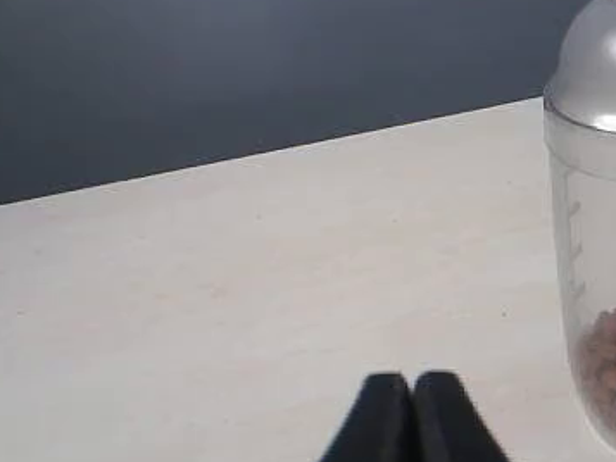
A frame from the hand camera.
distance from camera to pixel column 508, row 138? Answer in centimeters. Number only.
63.8
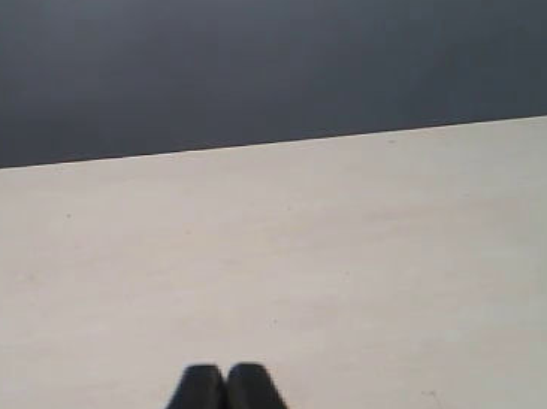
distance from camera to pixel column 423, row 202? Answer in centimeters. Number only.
60.6
